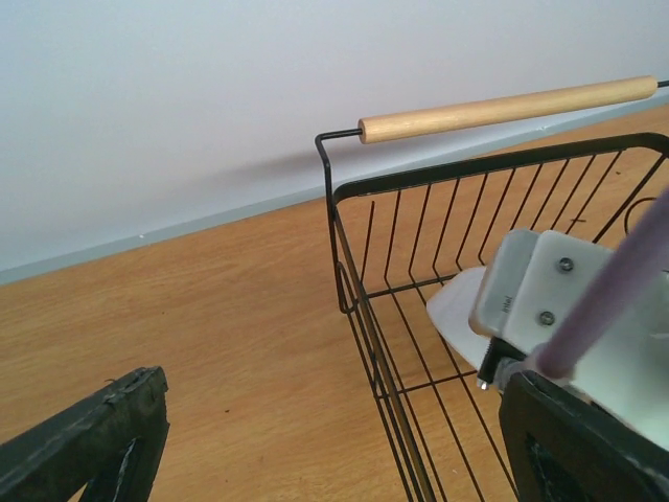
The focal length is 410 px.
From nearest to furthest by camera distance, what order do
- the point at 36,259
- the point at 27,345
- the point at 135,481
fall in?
1. the point at 135,481
2. the point at 27,345
3. the point at 36,259

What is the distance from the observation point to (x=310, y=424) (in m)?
0.347

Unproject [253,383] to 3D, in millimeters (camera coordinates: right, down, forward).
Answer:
(-70, 123, 371)

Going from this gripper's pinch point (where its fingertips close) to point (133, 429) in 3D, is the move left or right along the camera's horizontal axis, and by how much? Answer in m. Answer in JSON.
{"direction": "left", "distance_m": 0.040}

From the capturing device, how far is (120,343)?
39.8 centimetres

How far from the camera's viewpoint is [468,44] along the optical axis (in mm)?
476

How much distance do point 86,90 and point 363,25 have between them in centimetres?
27.1

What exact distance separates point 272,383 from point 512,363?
272 millimetres

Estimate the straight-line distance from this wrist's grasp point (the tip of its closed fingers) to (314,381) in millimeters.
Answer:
290

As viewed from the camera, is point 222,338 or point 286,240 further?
point 286,240

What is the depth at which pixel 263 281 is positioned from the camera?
445 mm

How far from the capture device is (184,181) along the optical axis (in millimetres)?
478

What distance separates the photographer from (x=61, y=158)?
403 mm

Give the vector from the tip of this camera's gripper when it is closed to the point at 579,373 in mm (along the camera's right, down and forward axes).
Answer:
(76, 5, 30)

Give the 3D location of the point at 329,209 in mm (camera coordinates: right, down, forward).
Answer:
(-1, -27, 294)

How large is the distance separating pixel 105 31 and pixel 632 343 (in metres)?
0.410

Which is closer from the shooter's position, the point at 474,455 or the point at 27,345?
the point at 474,455

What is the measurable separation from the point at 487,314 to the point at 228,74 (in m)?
0.361

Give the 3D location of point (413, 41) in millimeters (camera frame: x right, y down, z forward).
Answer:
(91, -227, 448)

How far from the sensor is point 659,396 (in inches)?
4.77

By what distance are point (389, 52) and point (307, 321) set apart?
303 millimetres

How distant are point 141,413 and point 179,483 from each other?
291 mm

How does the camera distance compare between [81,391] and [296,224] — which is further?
[296,224]

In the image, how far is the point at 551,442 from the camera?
0.240 feet

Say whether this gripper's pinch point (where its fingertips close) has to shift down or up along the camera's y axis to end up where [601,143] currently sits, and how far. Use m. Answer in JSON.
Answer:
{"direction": "up", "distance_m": 0.123}

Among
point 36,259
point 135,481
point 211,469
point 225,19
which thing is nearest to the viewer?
point 135,481

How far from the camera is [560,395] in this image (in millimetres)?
76
